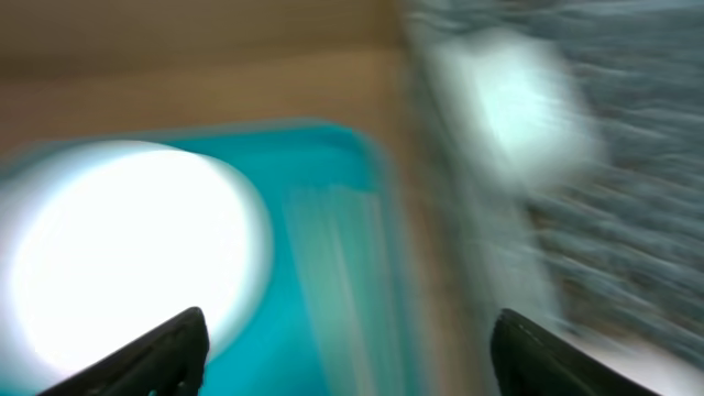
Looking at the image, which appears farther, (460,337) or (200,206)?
(200,206)

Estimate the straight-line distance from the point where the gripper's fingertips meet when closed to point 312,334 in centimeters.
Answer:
18.5

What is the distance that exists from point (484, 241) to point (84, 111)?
39.7 cm

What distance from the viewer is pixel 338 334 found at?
0.867 ft

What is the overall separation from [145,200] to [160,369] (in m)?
0.27

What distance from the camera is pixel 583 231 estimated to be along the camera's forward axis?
288 millimetres

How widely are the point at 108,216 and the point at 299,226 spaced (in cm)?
16.2

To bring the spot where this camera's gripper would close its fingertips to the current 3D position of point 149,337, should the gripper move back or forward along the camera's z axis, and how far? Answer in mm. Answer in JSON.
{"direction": "back", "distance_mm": 21}

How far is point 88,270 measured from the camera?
0.916 ft

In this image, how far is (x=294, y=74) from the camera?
0.38 m

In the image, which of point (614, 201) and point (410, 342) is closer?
point (410, 342)

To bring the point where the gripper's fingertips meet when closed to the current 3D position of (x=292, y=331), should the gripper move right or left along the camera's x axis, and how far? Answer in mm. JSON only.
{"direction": "left", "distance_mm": 42}

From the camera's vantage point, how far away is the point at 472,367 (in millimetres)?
258

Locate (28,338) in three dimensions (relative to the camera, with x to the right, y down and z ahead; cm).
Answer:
(-23.0, 10.2, 25.4)

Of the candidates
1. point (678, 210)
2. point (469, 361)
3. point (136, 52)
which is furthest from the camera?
point (136, 52)

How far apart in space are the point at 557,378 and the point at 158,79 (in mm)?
419

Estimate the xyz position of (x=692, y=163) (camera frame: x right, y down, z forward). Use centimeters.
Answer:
(30.4, -2.9, 31.3)

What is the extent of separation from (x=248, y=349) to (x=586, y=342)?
0.25 meters

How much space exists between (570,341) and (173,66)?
0.44 meters

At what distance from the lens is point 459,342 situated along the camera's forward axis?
266 mm

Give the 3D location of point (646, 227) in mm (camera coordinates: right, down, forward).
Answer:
(243, 25, 289)

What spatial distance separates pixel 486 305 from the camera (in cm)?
25.6

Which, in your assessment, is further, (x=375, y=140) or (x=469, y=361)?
(x=375, y=140)

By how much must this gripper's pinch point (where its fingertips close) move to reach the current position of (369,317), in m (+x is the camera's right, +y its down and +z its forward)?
(0.016, 0.057, 0.175)

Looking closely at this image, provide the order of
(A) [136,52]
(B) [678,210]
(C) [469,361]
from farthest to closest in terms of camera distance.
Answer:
(A) [136,52] > (B) [678,210] > (C) [469,361]

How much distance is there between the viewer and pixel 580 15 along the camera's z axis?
345 mm

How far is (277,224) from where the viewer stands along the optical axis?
301 millimetres
